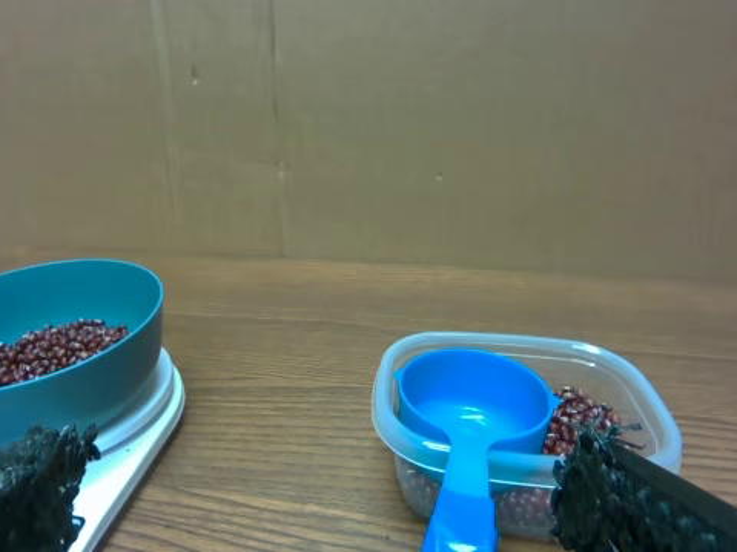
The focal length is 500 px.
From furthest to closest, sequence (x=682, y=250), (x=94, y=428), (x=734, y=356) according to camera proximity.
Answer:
(x=682, y=250), (x=734, y=356), (x=94, y=428)

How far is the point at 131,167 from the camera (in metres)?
0.62

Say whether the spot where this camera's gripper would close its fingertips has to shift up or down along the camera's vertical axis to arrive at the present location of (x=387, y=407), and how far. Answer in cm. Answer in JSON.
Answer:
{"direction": "down", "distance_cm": 3.9}

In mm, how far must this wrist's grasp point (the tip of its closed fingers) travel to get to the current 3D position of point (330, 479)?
250

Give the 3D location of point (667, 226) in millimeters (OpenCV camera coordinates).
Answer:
(335, -56, 587)

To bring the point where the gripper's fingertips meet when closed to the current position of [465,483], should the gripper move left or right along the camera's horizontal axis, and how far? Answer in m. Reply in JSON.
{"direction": "right", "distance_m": 0.051}

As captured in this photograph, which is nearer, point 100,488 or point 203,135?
point 100,488

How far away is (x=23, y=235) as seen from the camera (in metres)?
0.68

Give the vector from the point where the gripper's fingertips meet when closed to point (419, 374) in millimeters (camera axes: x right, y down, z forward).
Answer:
(40, 29, 229)

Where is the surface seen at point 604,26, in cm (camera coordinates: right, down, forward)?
(23.4, -24.9, 51.4)

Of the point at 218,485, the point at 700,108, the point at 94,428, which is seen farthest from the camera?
the point at 700,108

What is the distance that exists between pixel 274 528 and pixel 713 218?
563 mm

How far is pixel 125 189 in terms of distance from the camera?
63.8 centimetres

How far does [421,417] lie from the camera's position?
270 mm

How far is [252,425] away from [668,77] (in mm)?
525

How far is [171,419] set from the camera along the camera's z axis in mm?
340

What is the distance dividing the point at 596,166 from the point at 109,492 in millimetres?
555

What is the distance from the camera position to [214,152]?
606mm

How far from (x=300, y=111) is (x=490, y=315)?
31.5 cm

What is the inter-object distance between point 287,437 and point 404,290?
25.8 centimetres

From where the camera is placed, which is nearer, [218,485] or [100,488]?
[100,488]

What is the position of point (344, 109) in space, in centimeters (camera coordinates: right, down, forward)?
(-2.8, -19.1, 57.1)

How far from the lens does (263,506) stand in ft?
0.99

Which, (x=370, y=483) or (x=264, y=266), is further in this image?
(x=264, y=266)

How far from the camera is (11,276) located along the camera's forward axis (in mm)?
357

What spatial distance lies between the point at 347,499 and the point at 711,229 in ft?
1.69

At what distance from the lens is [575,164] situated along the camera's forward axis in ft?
1.87
